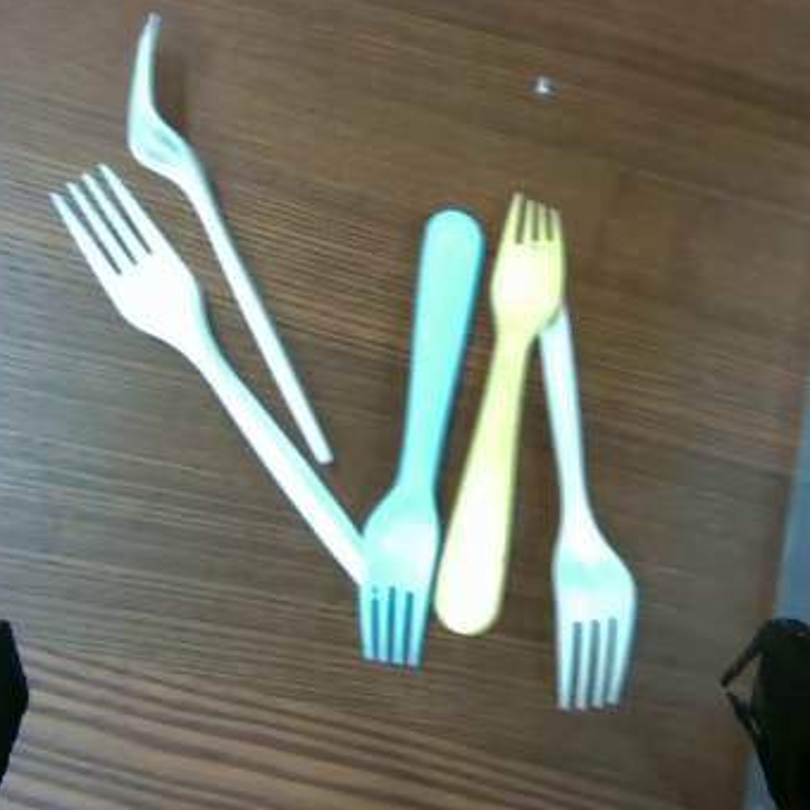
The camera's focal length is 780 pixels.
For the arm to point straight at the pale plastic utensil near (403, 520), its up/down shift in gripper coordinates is 8.4 cm down.
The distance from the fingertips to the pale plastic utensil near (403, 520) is 16.6 cm.
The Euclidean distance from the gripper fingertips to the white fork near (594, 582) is 18.6 cm.
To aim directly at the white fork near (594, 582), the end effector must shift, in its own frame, down.
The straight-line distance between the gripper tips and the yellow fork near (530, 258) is 21.0 cm.
